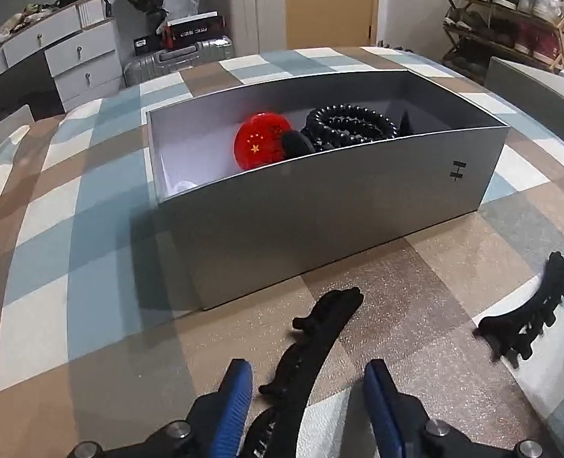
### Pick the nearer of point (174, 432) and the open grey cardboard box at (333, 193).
point (174, 432)

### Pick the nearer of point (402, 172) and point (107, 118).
point (402, 172)

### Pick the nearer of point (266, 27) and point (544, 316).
point (544, 316)

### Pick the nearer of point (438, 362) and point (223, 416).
point (223, 416)

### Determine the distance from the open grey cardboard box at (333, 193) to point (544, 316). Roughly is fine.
~12 centimetres

